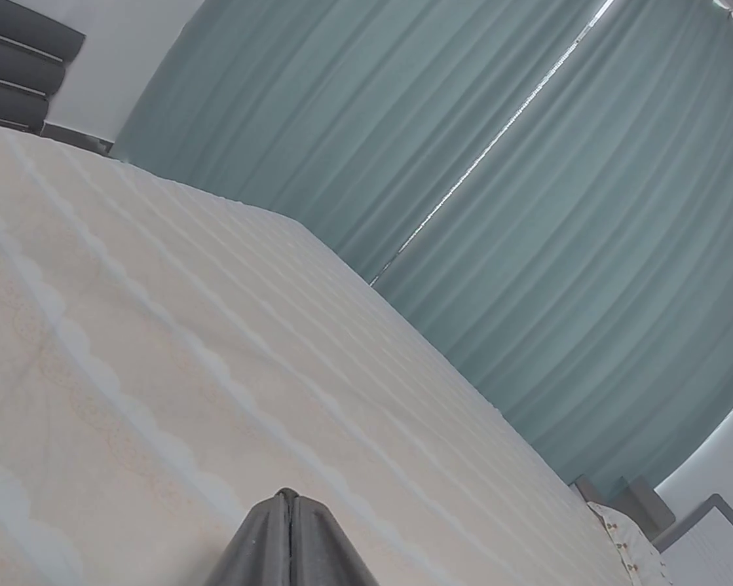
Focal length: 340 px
Subtracting the depth of the spot at pixel x=105, y=378 from that of the spot at pixel x=375, y=533 gives 6cm.
Of the two, the spot at pixel x=436, y=242 and the spot at pixel x=314, y=252, the farther is the spot at pixel x=436, y=242.
Along the camera's viewing axis, the spot at pixel x=429, y=159 is 136cm out.
From where the picture was taken, the spot at pixel x=44, y=265 is about 16cm away.
A straight line from the spot at pixel x=436, y=242 to the spot at pixel x=105, y=378 would be 132cm long.
The distance of the spot at pixel x=44, y=265 from the spot at pixel x=314, y=252 is about 76cm.
The spot at pixel x=129, y=65 lies at roughly 133cm from the camera.
